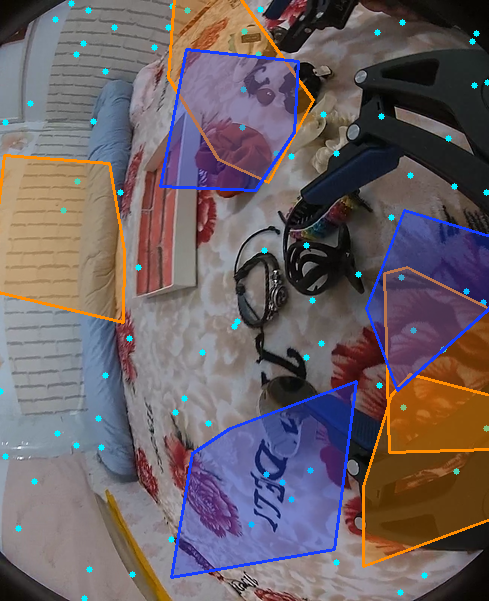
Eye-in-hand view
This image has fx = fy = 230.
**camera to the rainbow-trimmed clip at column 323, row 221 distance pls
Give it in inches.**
5.9 inches

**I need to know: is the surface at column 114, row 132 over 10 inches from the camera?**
Yes

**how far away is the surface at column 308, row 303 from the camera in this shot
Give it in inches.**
7.2 inches

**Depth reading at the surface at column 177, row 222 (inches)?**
11.7 inches

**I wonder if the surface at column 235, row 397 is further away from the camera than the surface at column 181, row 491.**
No

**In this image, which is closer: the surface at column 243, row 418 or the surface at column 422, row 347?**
The surface at column 422, row 347

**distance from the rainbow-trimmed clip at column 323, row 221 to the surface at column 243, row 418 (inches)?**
8.7 inches

